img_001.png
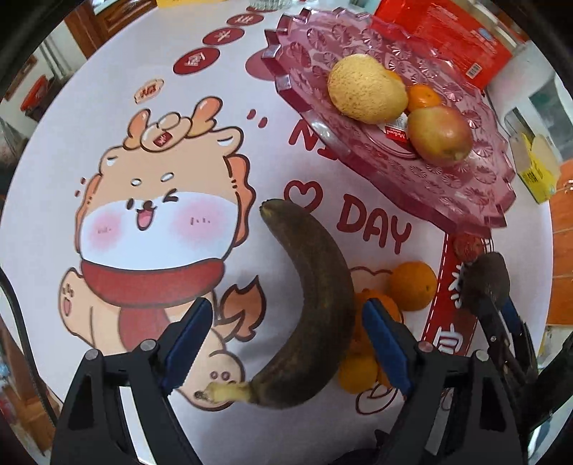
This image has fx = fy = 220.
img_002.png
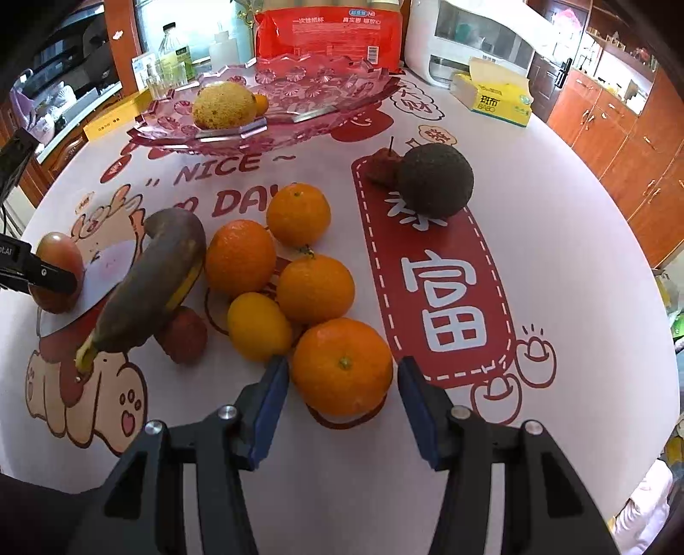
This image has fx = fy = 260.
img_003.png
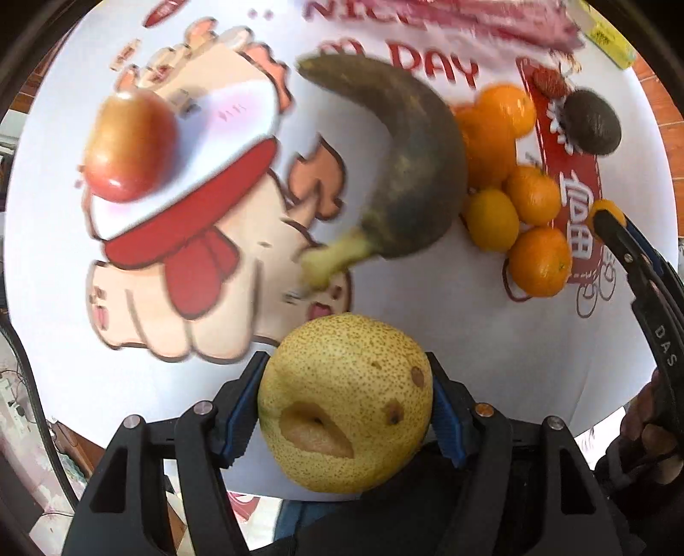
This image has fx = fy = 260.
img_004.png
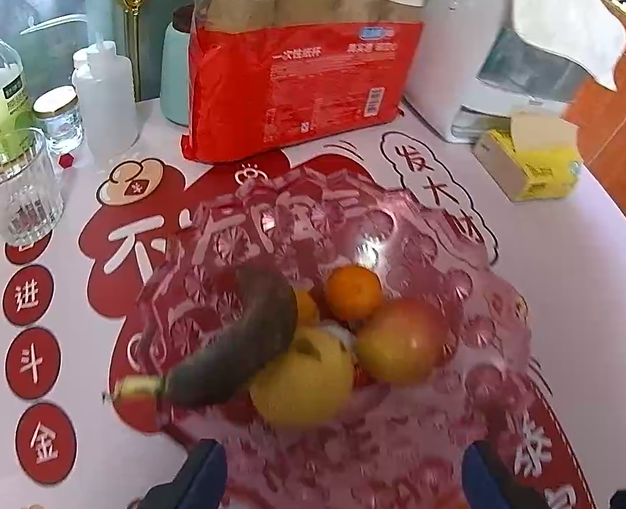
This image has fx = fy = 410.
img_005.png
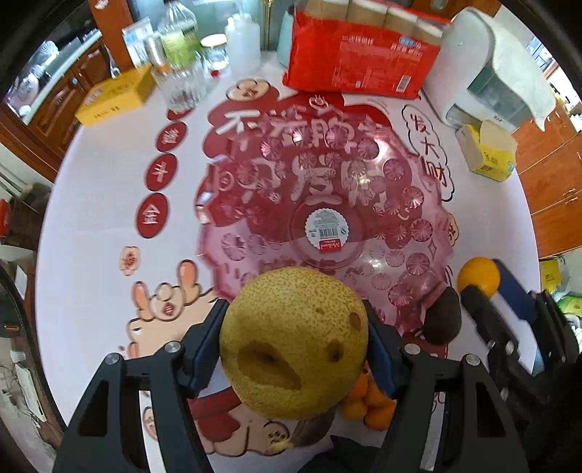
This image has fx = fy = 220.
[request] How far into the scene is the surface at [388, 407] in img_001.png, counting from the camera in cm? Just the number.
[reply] 15.3
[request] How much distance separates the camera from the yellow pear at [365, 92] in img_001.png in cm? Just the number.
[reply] 13.0
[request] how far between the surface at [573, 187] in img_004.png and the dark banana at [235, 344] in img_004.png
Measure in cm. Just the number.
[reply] 55.1
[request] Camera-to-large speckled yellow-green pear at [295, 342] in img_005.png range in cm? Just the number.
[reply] 7.4
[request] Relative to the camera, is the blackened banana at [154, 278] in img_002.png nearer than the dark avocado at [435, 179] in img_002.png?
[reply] yes
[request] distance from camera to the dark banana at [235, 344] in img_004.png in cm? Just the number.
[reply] 20.9
